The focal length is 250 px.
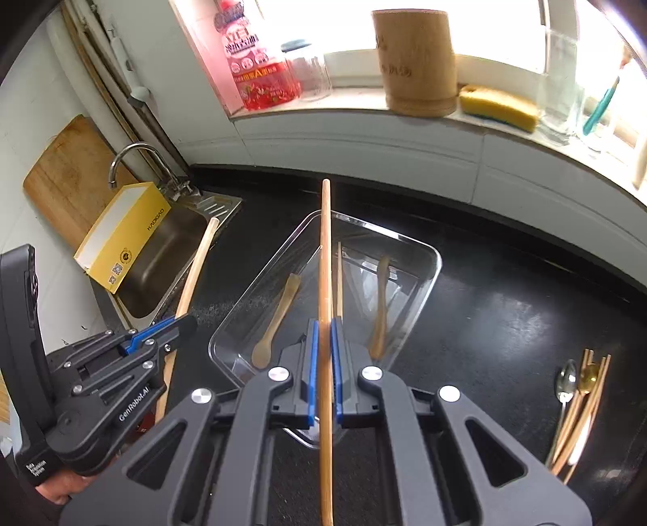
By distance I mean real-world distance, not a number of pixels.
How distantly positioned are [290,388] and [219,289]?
365 millimetres

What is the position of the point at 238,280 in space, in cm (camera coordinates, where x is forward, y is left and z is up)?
(39.6, 14.4, -2.4)

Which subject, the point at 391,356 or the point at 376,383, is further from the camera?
the point at 391,356

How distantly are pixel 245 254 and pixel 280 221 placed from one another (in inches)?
3.45

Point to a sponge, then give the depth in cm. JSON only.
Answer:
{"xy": [499, 105], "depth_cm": 18.5}

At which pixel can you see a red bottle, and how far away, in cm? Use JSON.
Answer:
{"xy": [259, 60], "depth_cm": 28.7}

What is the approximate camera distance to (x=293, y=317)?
0.332 meters

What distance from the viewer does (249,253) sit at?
0.421 m

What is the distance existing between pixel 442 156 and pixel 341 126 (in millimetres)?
151

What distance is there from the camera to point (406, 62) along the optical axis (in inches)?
7.36

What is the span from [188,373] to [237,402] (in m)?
0.349

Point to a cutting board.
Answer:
(68, 178)

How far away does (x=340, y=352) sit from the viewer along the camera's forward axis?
0.087 metres

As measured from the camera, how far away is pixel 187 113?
0.444 meters

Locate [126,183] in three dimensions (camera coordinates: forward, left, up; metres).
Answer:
(0.643, 0.713, 0.298)

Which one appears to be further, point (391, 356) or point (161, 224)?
point (161, 224)

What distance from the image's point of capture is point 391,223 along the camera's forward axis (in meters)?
0.381

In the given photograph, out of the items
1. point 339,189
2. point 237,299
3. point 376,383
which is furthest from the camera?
point 339,189

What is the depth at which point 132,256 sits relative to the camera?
51.1 centimetres

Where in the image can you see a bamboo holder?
(416, 60)

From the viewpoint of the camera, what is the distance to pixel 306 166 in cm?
43.7
